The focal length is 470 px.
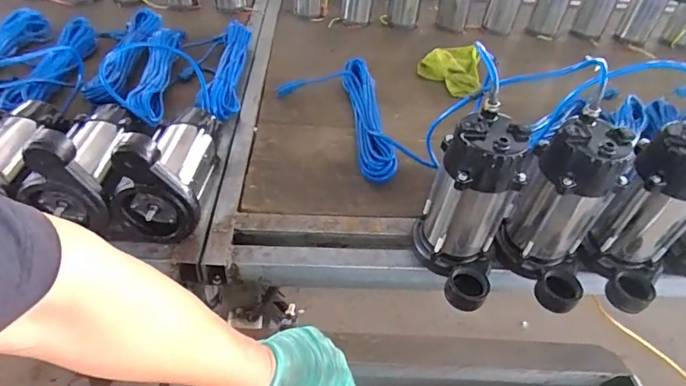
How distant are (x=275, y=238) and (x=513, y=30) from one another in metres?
1.037

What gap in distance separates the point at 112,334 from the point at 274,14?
115.7 centimetres

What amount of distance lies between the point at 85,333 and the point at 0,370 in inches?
54.68

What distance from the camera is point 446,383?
2.059 feet

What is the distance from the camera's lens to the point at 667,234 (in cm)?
67.3

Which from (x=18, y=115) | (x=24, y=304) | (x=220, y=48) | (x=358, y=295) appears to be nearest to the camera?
(x=24, y=304)

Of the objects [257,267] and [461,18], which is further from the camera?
[461,18]

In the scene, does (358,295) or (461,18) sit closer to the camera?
(461,18)

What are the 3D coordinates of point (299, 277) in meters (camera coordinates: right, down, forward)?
(-0.067, 0.129, 0.707)

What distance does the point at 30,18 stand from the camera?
112.5cm

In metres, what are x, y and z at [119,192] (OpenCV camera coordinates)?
(-0.310, -0.001, 0.636)

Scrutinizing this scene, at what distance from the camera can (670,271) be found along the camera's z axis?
2.467 feet

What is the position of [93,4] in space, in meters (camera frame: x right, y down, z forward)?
(-0.734, -0.554, 1.342)

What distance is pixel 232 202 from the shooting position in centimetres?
76.3

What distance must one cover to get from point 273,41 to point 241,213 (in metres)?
0.618

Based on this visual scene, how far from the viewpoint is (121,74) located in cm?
101.4

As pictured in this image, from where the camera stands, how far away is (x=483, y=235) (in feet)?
2.206

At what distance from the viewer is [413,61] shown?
3.942 ft

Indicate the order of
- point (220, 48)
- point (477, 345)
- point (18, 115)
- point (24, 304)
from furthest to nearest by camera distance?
point (220, 48) > point (18, 115) > point (477, 345) > point (24, 304)

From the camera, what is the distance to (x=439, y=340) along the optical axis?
61.0 centimetres

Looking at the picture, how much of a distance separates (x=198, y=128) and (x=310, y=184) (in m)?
0.209

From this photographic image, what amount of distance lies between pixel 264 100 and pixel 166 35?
319 millimetres
